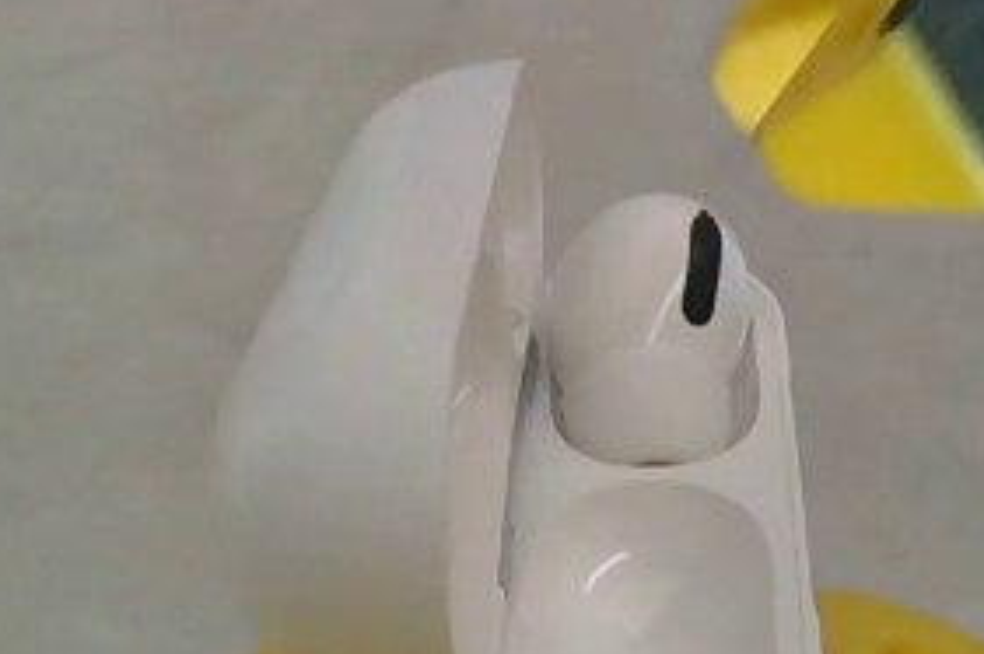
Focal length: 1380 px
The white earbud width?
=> Approx. 0.6in.
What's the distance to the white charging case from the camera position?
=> Approx. 3.1in.
